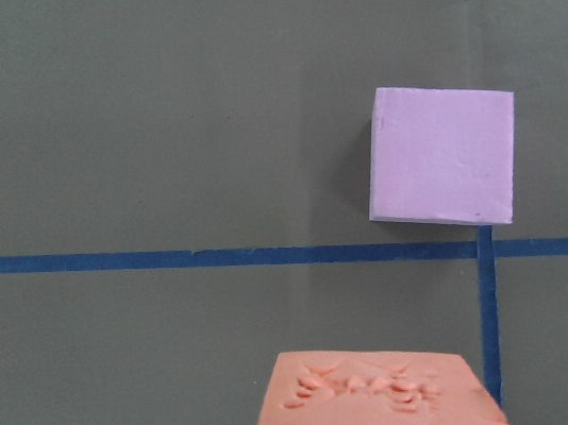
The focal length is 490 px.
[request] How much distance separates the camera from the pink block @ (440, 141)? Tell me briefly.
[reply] Roughly 22.3 cm from the viewpoint.
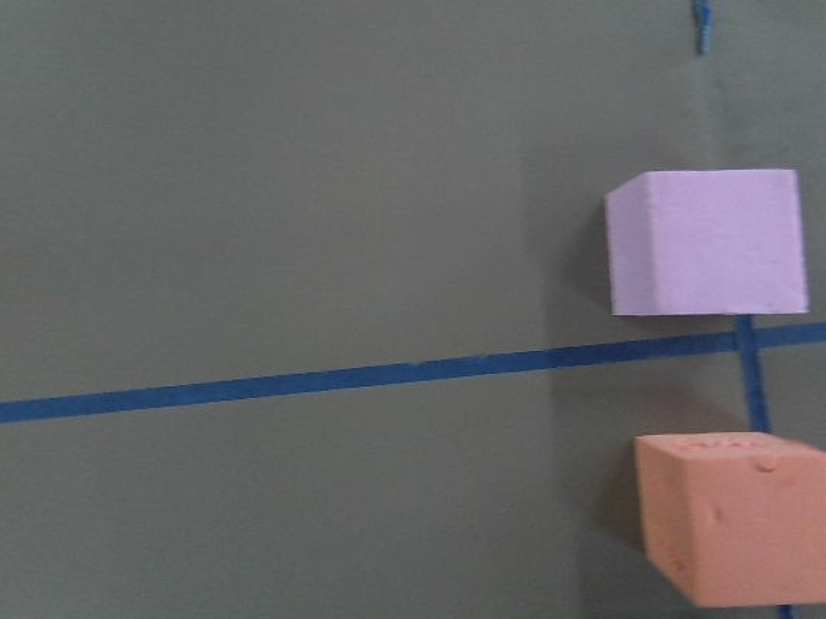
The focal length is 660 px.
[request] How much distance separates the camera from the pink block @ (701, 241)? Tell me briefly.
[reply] Roughly 28.7 cm from the viewpoint.
